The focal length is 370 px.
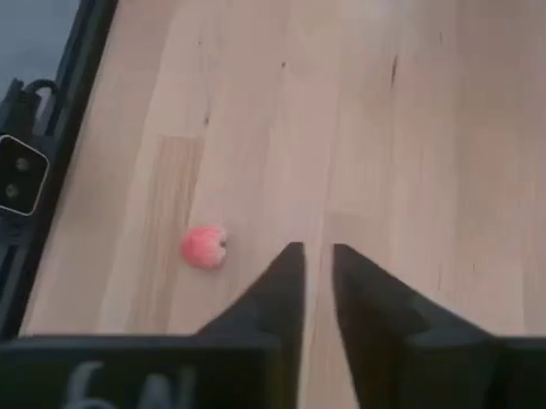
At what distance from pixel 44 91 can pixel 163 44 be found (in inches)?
3.78

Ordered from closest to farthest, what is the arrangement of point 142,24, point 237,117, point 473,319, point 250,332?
point 250,332
point 473,319
point 237,117
point 142,24

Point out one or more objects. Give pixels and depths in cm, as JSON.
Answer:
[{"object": "small pink fruit", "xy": [205, 247], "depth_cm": 23.3}]

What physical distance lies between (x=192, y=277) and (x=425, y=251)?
0.529 ft

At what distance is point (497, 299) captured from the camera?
9.48 inches

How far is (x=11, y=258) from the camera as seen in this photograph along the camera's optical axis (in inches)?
10.10

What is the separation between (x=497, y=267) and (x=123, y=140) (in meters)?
0.284

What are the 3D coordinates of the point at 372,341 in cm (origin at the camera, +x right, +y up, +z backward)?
(1.9, -2.6, -7.0)

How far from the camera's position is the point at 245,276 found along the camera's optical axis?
24.9cm

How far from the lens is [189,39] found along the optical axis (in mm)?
297

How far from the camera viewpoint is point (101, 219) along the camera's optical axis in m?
0.262

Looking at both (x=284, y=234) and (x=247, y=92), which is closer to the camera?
(x=284, y=234)

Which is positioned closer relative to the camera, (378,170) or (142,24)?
(378,170)

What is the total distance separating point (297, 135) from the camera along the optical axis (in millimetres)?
274

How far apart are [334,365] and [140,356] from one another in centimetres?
22.4

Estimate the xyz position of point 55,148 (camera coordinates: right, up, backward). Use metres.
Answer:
(-0.155, 0.040, -0.266)

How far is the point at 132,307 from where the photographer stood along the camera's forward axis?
247 millimetres

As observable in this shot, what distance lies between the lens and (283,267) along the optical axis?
0.281ft
